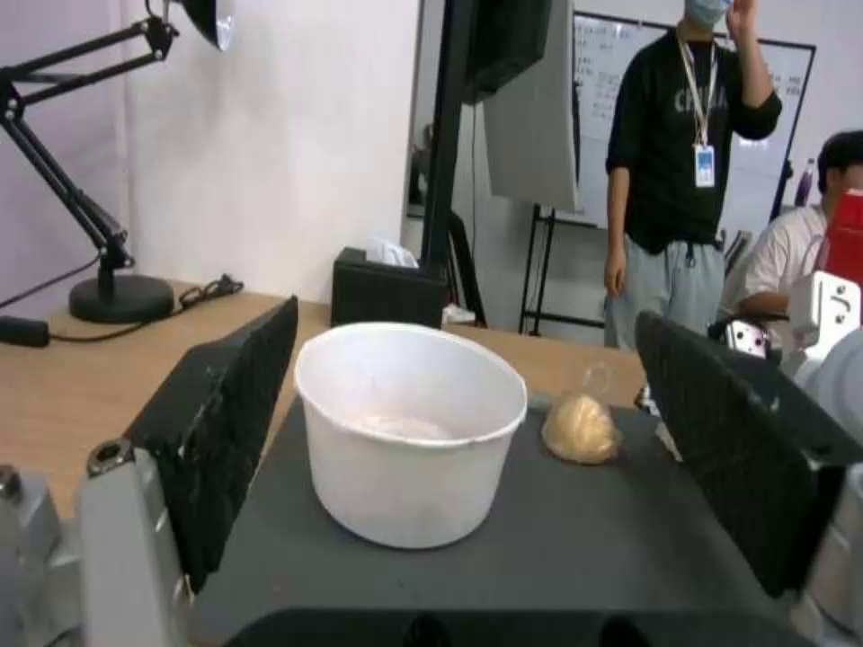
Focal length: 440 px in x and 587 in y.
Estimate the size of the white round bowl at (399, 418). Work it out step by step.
Physical size ~ 21.6 cm
Opposite edges: (357, 533), (433, 330)
Size in the image = sqrt((433 - 357)**2 + (533 - 330)**2) = 217 px
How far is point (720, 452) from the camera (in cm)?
9.2
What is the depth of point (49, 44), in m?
0.79
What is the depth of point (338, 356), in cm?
49.0
